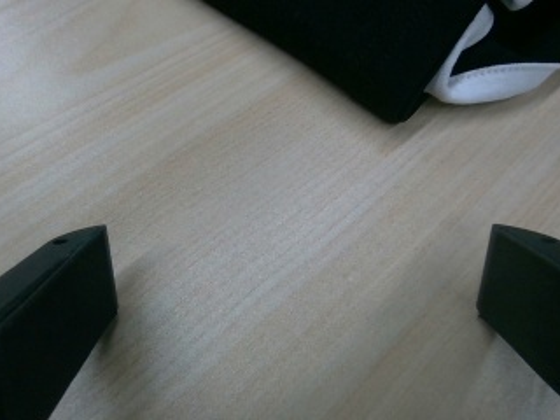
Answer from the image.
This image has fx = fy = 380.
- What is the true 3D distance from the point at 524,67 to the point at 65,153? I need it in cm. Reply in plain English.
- The distance from the point at 524,67 to the point at 65,153 is 15cm.
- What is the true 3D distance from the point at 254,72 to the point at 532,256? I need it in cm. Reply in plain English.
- The distance from the point at 254,72 to the point at 532,256 is 10cm.
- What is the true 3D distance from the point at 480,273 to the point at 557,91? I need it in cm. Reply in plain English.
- The distance from the point at 480,273 to the point at 557,91 is 8cm.
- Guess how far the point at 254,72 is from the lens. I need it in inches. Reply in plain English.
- In camera coordinates, the point at 254,72 has a depth of 5in.
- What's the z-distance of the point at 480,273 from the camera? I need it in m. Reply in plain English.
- The point at 480,273 is at a depth of 0.11m.
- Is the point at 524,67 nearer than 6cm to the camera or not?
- no
